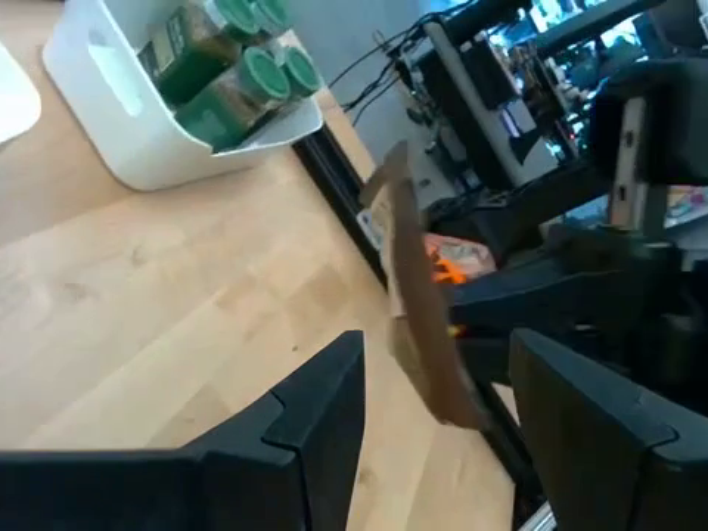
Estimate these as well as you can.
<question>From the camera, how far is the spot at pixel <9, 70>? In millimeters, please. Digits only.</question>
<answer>241</answer>
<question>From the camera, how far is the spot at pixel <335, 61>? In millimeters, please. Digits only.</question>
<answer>2853</answer>
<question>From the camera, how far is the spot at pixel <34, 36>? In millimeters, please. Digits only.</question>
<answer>357</answer>
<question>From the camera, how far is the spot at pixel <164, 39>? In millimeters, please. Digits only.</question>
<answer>388</answer>
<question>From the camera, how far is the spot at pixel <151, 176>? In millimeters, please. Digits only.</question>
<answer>356</answer>
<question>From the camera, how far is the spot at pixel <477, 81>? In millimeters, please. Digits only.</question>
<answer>837</answer>
